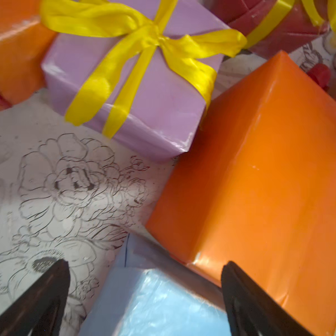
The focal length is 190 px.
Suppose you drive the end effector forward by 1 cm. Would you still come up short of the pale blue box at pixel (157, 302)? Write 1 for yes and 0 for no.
1
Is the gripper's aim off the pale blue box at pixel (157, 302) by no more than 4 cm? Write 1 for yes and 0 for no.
0
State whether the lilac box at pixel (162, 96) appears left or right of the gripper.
right
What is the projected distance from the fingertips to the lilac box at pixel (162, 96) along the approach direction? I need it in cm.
10.3
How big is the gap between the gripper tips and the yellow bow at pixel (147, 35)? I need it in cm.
15.5
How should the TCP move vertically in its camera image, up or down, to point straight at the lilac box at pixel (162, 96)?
up
